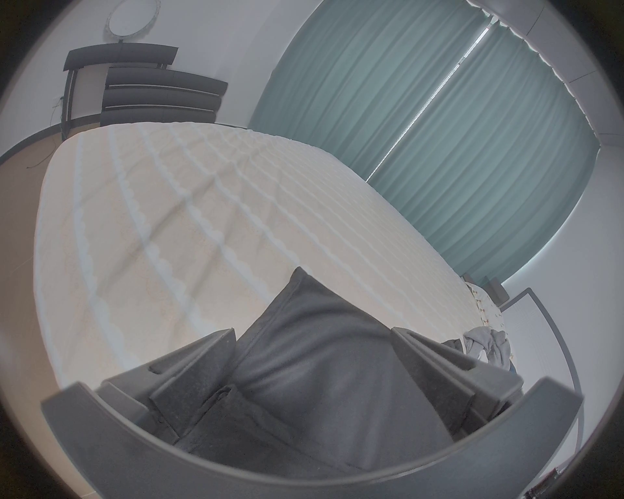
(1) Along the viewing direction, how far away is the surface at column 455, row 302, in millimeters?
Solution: Estimated at 573 mm.
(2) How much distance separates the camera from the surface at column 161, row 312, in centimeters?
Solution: The camera is 11.7 cm from the surface at column 161, row 312.
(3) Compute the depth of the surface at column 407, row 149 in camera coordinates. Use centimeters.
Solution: Maybe 119.6 cm.
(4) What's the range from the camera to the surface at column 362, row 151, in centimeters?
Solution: Its depth is about 138.4 cm.
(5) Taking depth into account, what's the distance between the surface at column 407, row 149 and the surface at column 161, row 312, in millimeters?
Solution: Straight line: 1710 mm.
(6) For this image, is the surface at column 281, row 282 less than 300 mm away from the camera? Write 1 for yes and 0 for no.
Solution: 1
